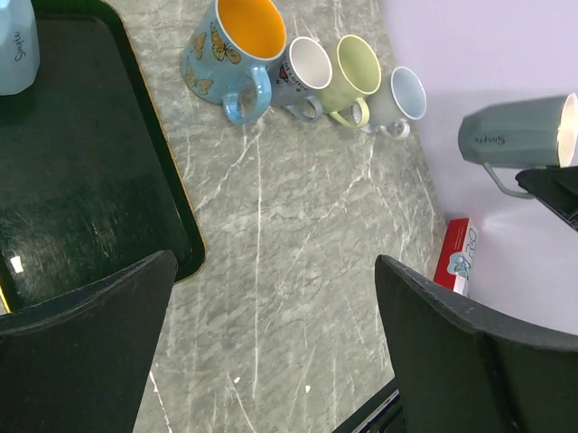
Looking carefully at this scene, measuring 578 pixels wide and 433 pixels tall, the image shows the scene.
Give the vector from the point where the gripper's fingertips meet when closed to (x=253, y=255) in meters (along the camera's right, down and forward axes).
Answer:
(-0.038, 0.030, 0.303)

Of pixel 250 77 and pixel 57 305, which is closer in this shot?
pixel 57 305

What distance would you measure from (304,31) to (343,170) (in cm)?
23.7

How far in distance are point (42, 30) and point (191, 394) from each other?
1.343 feet

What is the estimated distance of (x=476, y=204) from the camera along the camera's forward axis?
70.9cm

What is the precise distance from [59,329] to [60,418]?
2.1 cm

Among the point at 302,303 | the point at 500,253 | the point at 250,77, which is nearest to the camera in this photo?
the point at 250,77

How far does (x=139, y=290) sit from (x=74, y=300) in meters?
0.025

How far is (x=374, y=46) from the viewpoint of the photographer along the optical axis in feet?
2.206

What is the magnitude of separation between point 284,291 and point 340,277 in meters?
0.103

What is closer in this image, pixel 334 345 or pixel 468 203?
pixel 334 345

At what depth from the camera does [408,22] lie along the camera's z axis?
2.326ft

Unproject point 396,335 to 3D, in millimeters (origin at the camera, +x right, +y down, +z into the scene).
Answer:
(37, 39, 118)

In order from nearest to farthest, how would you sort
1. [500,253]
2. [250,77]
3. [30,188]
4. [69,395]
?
1. [69,395]
2. [30,188]
3. [250,77]
4. [500,253]

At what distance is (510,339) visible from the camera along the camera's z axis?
0.062 meters

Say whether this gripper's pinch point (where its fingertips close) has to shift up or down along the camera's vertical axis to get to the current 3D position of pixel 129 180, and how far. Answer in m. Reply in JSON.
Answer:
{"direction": "up", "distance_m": 0.058}

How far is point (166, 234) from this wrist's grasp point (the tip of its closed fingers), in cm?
27.3

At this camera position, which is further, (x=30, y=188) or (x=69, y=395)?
(x=30, y=188)

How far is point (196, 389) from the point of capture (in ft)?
1.265

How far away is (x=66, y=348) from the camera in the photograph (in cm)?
7.8

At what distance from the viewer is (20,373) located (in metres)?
0.064

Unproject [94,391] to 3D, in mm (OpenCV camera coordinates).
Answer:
(-49, 44, 89)

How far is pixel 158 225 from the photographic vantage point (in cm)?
38.7

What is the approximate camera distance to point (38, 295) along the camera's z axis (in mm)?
316

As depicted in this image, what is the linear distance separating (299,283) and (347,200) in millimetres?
161

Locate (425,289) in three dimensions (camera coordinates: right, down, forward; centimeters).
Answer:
(4.0, 2.0, 10.2)

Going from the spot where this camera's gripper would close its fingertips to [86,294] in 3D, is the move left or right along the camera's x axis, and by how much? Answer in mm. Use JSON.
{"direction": "left", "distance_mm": 49}
